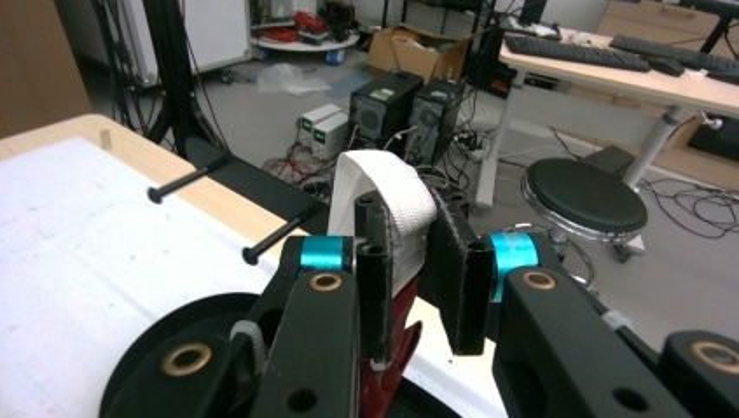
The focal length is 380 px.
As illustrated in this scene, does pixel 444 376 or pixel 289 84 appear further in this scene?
pixel 289 84

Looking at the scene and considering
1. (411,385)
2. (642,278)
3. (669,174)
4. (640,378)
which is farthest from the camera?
(669,174)

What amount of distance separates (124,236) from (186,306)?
153 millimetres

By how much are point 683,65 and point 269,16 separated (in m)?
2.537

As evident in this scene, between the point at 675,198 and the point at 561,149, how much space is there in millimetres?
598

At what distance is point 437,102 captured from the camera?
1648 millimetres

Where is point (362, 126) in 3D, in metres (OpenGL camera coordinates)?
(-0.030, 0.349, -1.616)

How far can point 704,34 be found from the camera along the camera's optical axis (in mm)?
1709

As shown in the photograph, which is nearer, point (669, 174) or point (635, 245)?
point (635, 245)

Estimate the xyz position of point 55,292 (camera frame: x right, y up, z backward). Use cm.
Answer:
(-28.9, -7.7, -34.5)

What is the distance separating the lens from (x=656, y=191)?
1.978 meters

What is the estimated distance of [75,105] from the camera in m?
1.724

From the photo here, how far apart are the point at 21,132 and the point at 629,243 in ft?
8.368

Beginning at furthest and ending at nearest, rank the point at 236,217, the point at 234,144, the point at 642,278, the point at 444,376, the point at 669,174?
the point at 669,174 → the point at 234,144 → the point at 642,278 → the point at 236,217 → the point at 444,376

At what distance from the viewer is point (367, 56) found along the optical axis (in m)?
3.151

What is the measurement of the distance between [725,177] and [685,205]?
37.1 cm

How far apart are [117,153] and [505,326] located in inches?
25.38

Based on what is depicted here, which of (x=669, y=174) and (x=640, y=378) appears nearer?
(x=640, y=378)

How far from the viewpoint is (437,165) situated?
73.69 inches

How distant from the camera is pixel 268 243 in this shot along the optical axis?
173 millimetres

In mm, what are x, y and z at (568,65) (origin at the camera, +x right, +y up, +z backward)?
(584, 421, -1108)

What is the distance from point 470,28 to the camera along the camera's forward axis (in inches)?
115.84

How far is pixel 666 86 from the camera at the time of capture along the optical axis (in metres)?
1.086
